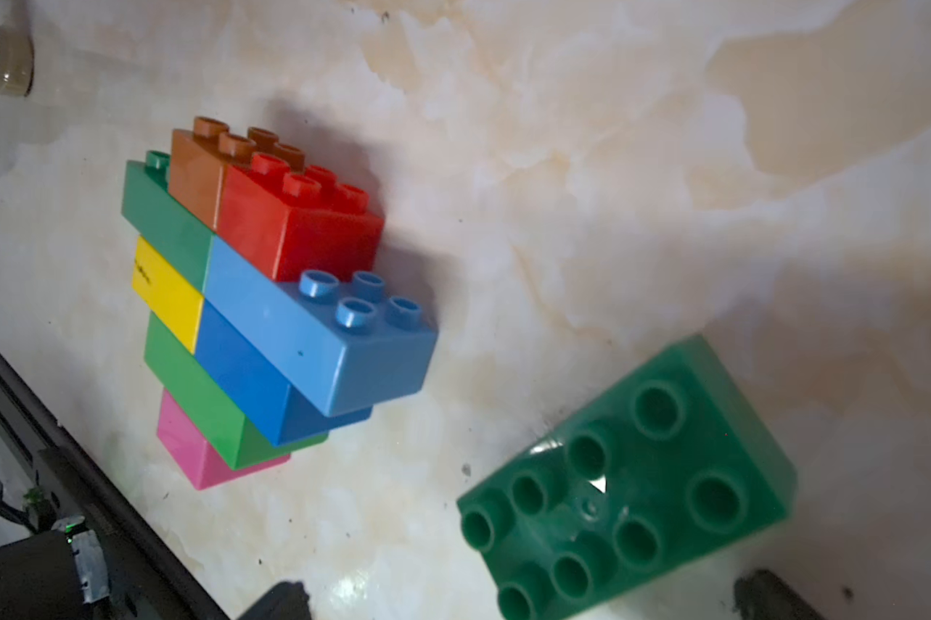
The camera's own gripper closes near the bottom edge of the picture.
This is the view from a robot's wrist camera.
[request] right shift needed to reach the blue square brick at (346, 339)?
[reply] no
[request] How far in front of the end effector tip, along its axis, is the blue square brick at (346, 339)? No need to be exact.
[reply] 0.04 meters
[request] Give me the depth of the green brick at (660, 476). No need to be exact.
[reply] 0.09 meters
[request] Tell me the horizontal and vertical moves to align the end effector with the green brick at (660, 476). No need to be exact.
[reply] right by 0.02 meters and up by 0.03 meters
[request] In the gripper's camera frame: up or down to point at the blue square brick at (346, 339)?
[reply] up
